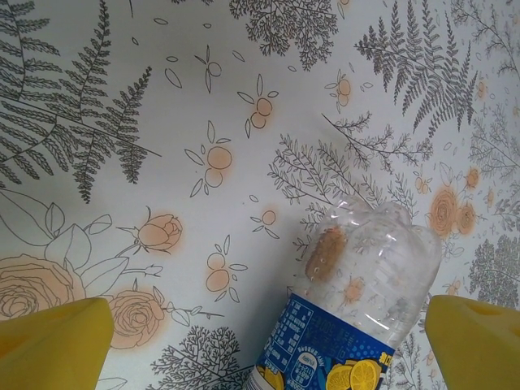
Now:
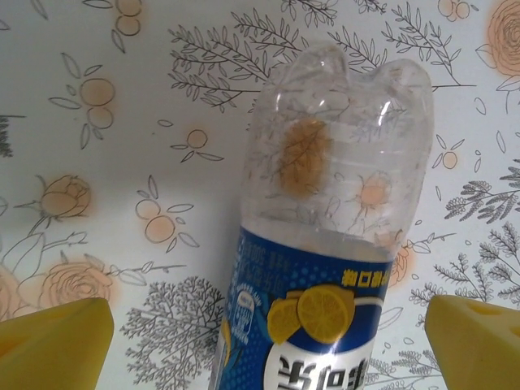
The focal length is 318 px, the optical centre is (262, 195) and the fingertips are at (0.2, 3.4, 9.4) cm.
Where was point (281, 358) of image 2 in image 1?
out of view
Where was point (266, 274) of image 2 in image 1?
[332, 343]
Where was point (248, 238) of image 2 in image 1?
[318, 313]
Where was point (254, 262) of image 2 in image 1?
[323, 332]
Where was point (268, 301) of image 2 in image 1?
[330, 364]
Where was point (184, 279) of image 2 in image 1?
[217, 328]
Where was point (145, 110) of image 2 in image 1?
[245, 184]
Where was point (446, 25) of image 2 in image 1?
[416, 194]
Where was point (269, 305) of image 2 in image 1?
[330, 368]
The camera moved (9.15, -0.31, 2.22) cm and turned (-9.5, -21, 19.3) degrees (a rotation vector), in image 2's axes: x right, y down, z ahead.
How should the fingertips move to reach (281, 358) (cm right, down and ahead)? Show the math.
Same point in image 1: out of view, so can't triangulate
Estimated depth ~ 9.5 cm
Right of the camera = (x - centre x) * depth / focal length = (281 - 262) * 9.5 / 318 = 0.6 cm
Down from the camera = (y - centre y) * depth / focal length = (358 - 195) * 9.5 / 318 = 4.9 cm
From the fingertips = (right, down, depth) - fingertips = (0.6, 4.9, 9.5) - (0.2, 3.4, 9.4) = (0.4, 1.5, 0.1) cm
Between the fingers? maybe
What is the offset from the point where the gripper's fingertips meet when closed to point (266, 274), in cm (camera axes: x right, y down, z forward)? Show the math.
Same point in image 1: (332, 343)
Lens distortion: small
With the camera's turn undone = (332, 343) rotated by (9.5, 21, -19.3) degrees = (507, 249)
Parallax in x = 507 - 266 = 241 px
Pixels from centre = 507 - 262 = 245 px
Depth = (focal length * move right - pixels from centre * move ahead) / parallax = (318 * 9.15 - 245 * 2.22) / 241 = (2909.7 - 543.9) / 241 = 2365.8 / 241 = 9.8 cm
Right of the camera = (x - centre x) * depth / focal length = (266 - 262) * 9.8 / 318 = 0.1 cm
Down from the camera = (y - centre y) * depth / focal length = (274 - 195) * 9.8 / 318 = 2.4 cm
From the fingertips = (right, down, depth) - fingertips = (0.1, 2.4, 9.8) - (0.2, 3.4, 9.4) = (-0.1, -1.0, 0.4) cm
Between the fingers? maybe
